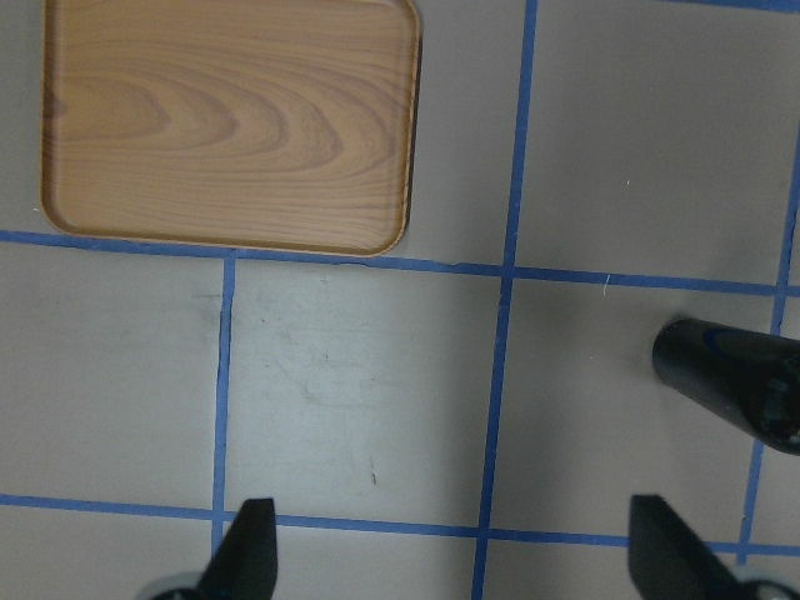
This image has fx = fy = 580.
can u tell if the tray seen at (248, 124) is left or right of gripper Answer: Left, no doubt.
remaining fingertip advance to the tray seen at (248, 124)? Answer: 13.7in from the fingertips.
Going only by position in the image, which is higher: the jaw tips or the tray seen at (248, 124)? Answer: In the image, the tray seen at (248, 124) appears higher than the jaw tips.
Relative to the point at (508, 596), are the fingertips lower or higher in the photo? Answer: In the photo, the fingertips appear higher than the point at (508, 596).
